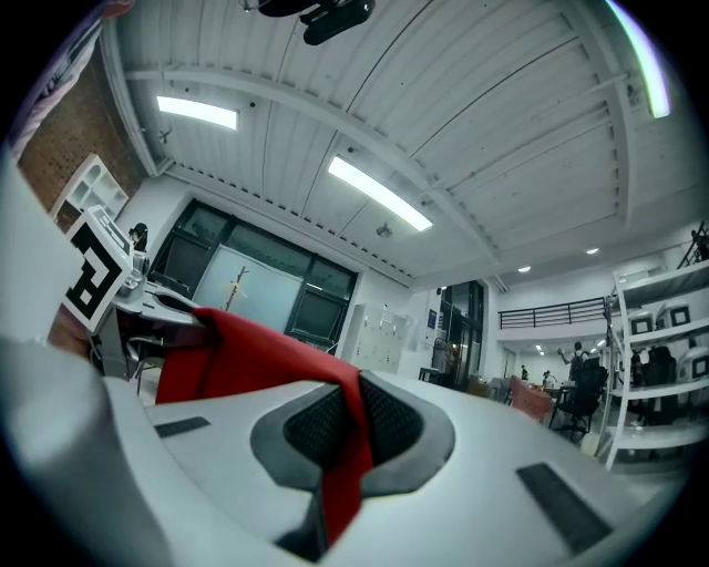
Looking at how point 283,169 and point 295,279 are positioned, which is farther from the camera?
point 295,279

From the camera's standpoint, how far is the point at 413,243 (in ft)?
8.76

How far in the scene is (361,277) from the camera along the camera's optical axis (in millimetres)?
3338

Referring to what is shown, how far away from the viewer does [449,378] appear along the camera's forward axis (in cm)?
405.8

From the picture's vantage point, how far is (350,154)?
154.0 cm

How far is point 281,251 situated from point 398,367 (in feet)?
9.93

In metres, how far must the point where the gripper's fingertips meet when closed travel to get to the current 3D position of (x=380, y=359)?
2.81

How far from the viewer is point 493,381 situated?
4.21m

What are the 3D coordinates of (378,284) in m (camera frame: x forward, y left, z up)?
(3.470, -0.414, 0.020)

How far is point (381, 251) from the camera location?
3.17 meters

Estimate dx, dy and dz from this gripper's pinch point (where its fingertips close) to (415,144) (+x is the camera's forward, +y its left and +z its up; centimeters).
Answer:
(116.4, -55.7, 140.3)

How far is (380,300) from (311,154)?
2777mm

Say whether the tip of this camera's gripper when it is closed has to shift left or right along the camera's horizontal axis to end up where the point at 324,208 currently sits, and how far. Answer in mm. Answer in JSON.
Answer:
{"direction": "left", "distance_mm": 534}

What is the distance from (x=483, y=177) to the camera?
51.64 inches

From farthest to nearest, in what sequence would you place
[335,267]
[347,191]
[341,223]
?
[335,267] → [341,223] → [347,191]

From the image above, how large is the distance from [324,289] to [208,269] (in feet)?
6.99

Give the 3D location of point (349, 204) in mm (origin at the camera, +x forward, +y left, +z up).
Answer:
(2244, 130, 1158)

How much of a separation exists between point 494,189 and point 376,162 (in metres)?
1.35

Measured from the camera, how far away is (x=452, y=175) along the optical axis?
4.695 ft

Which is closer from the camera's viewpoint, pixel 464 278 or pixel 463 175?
pixel 463 175

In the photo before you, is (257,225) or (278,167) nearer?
(278,167)

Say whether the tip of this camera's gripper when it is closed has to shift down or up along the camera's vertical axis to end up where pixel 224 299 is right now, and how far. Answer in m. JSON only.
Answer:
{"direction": "down", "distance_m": 0.189}

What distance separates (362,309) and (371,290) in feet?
2.45

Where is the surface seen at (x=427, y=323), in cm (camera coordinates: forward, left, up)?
(394.8, -171.6, -97.7)

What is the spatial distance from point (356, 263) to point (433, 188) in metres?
2.04

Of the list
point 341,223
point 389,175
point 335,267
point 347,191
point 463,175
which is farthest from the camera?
point 335,267

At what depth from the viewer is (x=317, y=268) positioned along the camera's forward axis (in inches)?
128.56
